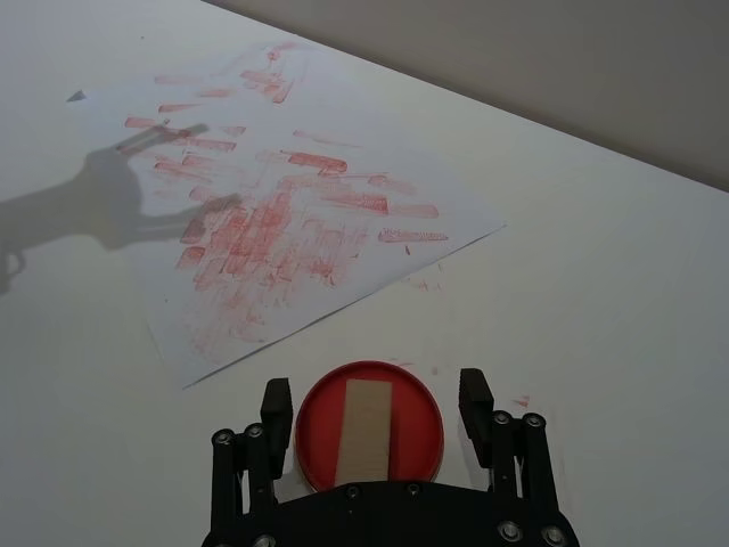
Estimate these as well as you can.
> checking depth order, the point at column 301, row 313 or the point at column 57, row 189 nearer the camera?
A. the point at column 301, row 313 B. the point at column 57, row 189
A. the point at column 301, row 313
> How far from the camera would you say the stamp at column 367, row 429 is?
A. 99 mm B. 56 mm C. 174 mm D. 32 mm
C. 174 mm
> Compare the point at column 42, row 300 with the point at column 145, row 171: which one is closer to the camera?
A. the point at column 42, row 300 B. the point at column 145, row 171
A. the point at column 42, row 300
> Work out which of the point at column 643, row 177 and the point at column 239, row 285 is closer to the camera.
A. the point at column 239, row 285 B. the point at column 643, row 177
A. the point at column 239, row 285
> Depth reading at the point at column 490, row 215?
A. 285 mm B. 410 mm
A. 285 mm
